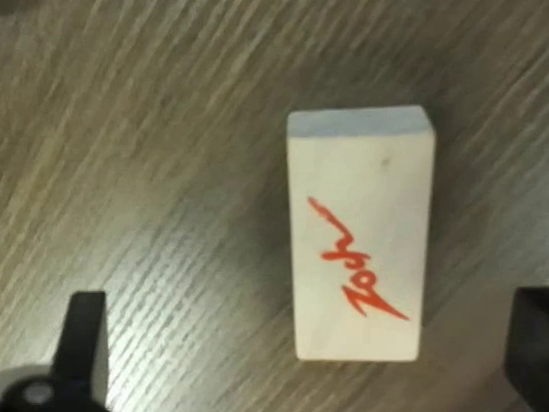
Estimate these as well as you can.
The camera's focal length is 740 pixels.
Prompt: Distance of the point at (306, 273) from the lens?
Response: About 15.9 cm from the camera.

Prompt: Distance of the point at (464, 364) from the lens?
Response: About 20.3 cm from the camera.

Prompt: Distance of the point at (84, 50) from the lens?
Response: About 16.3 cm from the camera.

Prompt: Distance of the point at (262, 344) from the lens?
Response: About 20.3 cm from the camera.

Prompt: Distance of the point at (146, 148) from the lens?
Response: About 17.5 cm from the camera.

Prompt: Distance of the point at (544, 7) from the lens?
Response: About 15.6 cm from the camera.

